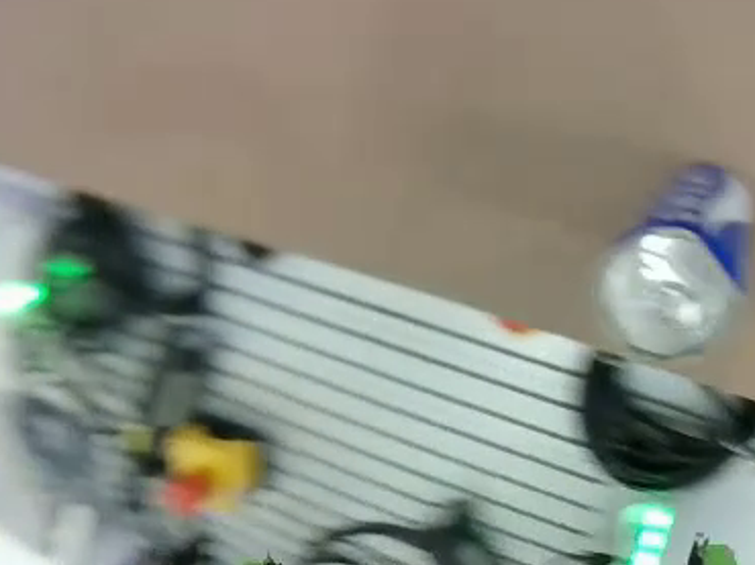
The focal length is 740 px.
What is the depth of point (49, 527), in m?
0.852
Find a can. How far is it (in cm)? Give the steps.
Pixel: (674, 276)
Endpoints: (639, 224), (735, 309)
Size in pixels = √((735 - 639)² + (309 - 224)²) = 128 px
Actual size ≈ 4.4 cm
Distance from the camera = focal length · actual size / size in pixels = 740 · 4.4 / 128 = 25.4 cm
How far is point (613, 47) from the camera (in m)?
0.335
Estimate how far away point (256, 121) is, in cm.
41.8
